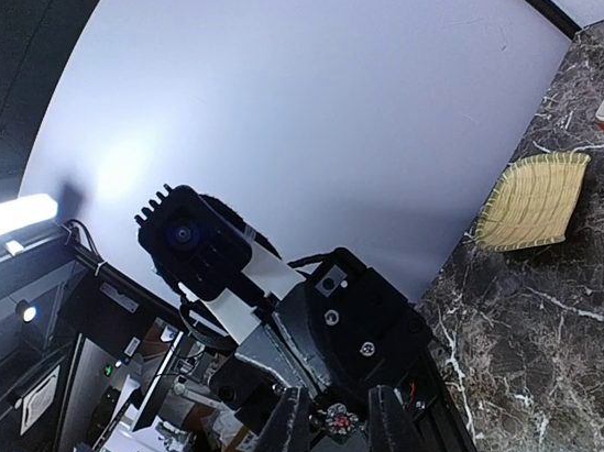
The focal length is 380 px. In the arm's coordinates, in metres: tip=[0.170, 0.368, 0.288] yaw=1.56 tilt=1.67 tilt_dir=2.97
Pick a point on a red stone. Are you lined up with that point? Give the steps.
Red stone: at (341, 420)
Going straight down, the gripper lands at: (345, 405)
Gap right in the picture ≈ -0.005 m
Gap up in the picture ≈ -0.001 m
Picture right, in the arm's axes = (cos(yaw), sin(yaw)) = (cos(1.56), sin(1.56)) = (0.011, 1.000)
Picture up, in the arm's axes = (-sin(yaw), cos(yaw)) = (-1.000, 0.011)
Move = gap right × picture right + gap up × picture up = -0.005 × (0.011, 1.000) + (-0.001) × (-1.000, 0.011) = (0.001, -0.005) m
Goal = tip + move = (0.170, 0.368) + (0.001, -0.005) = (0.171, 0.363) m
Length of the move = √(0.001² + (-0.005)²) = 0.005 m
Lined up (within 0.02 m)? 0.005 < 0.02, so yes
